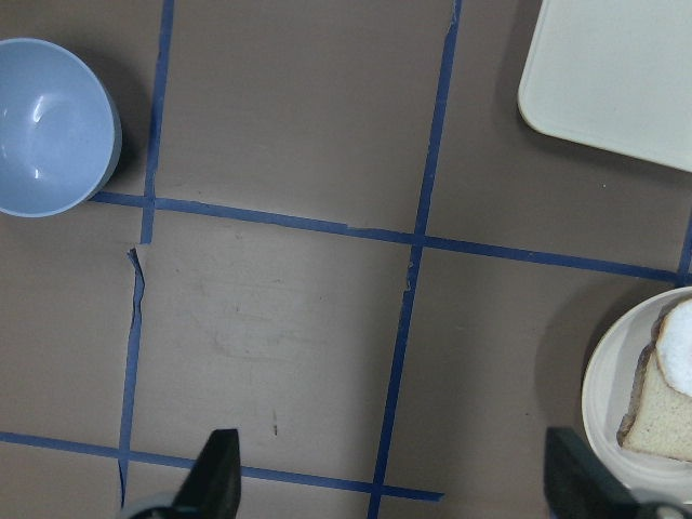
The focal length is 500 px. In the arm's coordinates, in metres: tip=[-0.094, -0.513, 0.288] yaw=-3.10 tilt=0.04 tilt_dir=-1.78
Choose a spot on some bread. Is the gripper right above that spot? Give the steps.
Bread: at (656, 422)
Where the gripper would land: (361, 302)
Offset right in the picture ≈ 0.261 m
Offset up in the picture ≈ -0.111 m
Picture right, in the arm's axes = (cos(yaw), sin(yaw)) = (cos(-3.10), sin(-3.10)) = (-0.999, -0.042)
Picture up, in the arm's axes = (-sin(yaw), cos(yaw)) = (0.042, -0.999)
Move = offset right · picture right + offset up · picture up = 0.261 · (-0.999, -0.042) + (-0.111) · (0.042, -0.999) = (-0.265, 0.100) m
Goal = tip + move = (-0.094, -0.513) + (-0.265, 0.100) = (-0.359, -0.413) m
Distance to move = √((-0.265)² + 0.100²) = 0.283 m
Lined up (within 0.02 m)? 0.283 ≥ 0.02, so no
